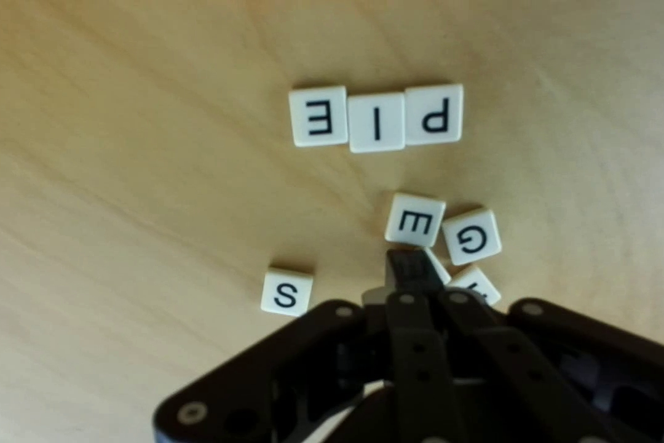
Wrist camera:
Check whether the tile located at (x=375, y=111) measures more than 30 millimeters from side to side. Answer: nope
Hey, how wide's the block located at (x=318, y=103)? Tell me briefly. Answer: About 18 millimeters.
